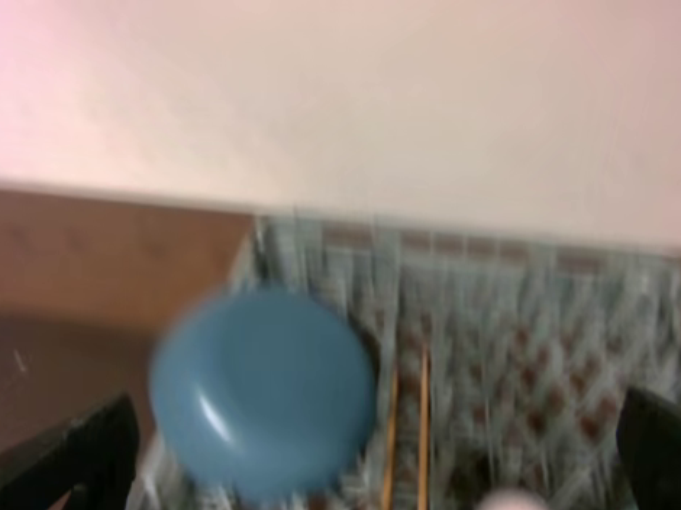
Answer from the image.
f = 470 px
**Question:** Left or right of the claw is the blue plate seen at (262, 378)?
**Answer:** That's left.

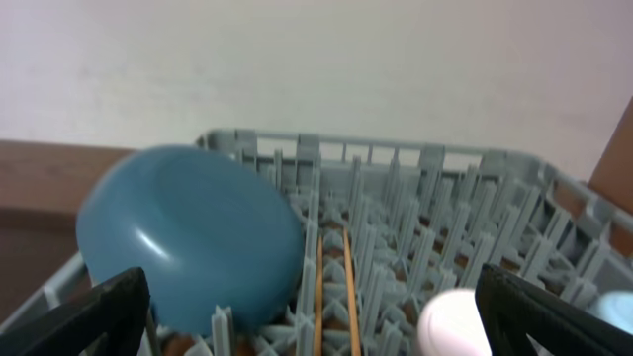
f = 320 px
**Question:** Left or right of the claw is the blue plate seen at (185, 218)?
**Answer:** That's left.

